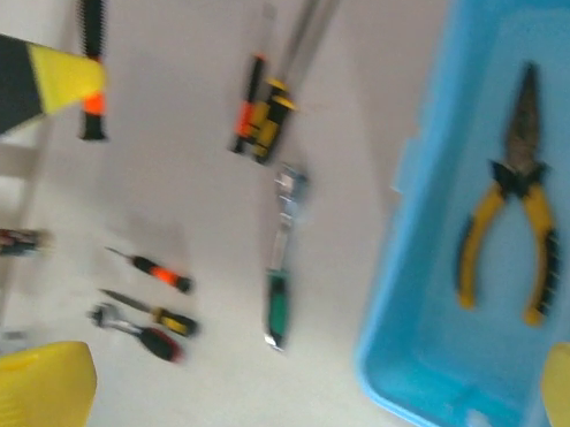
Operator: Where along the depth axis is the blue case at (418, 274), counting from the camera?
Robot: 29.1 cm
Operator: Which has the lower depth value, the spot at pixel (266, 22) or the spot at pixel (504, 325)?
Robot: the spot at pixel (504, 325)
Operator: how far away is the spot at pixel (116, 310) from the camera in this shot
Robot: 52.1 cm
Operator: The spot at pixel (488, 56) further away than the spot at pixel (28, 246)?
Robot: no
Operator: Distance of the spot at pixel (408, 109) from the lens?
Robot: 33.4 cm
